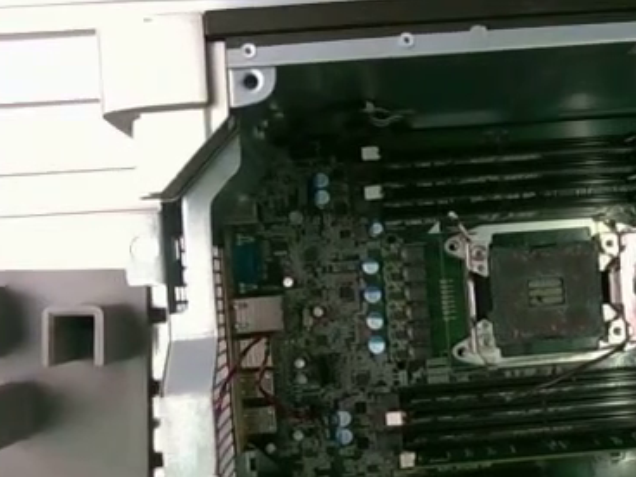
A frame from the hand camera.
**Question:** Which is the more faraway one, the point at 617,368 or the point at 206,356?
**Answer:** The point at 617,368.

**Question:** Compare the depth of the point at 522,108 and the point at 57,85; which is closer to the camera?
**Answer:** The point at 522,108.

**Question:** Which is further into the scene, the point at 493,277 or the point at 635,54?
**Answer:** The point at 493,277.

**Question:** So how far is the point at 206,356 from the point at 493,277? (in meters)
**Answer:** 0.187 m.

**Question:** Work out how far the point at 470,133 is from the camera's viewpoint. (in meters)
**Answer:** 0.363 m.

